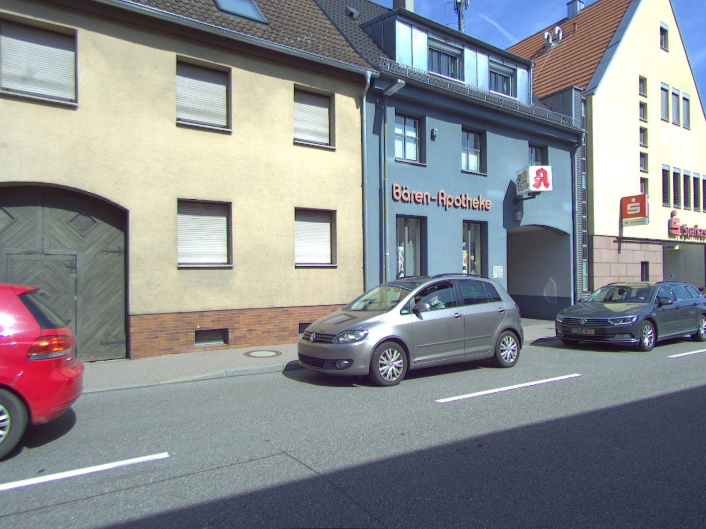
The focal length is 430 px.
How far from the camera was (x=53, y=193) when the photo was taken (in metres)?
7.35

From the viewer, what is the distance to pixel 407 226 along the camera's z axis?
12.2m

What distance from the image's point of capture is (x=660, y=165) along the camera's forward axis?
764 inches

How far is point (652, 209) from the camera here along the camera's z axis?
18.9m

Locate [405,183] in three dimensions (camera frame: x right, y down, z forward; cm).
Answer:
(136, -203, 1139)

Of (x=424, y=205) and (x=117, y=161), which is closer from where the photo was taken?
(x=117, y=161)

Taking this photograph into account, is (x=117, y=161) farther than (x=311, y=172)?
No

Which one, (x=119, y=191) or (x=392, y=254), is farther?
(x=392, y=254)

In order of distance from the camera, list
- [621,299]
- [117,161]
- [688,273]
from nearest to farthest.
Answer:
[117,161] → [621,299] → [688,273]

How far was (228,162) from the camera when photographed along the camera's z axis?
8.78 meters

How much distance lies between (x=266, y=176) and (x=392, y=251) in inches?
147

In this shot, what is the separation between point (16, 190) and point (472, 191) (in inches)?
425

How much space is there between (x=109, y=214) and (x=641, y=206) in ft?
58.1

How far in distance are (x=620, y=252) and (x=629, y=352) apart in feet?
34.1

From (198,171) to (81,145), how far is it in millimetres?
1994

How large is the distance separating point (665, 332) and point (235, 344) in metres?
9.51

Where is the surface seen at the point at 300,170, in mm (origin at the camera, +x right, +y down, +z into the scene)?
(-1182, -2021, 9696)

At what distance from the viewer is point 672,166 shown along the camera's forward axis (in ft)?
65.8

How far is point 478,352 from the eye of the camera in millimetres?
7199

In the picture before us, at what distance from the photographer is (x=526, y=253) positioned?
16.8 meters

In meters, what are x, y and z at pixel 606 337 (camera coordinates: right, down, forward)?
(5.25, 1.46, 9.27)

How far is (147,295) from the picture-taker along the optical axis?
7860mm

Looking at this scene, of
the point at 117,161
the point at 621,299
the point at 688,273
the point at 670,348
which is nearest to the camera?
the point at 117,161
